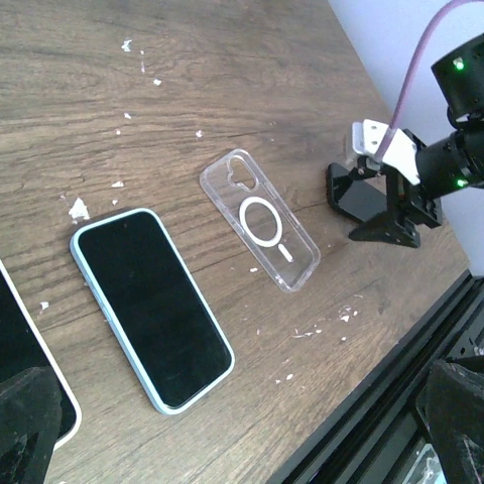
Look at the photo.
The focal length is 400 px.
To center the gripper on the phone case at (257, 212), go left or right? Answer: Right.
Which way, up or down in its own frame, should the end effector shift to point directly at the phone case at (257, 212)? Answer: Down.
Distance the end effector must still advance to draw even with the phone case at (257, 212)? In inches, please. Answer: ~12.7 in.
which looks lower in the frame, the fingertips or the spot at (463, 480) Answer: The spot at (463, 480).
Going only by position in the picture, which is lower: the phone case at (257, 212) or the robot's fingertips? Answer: The robot's fingertips.
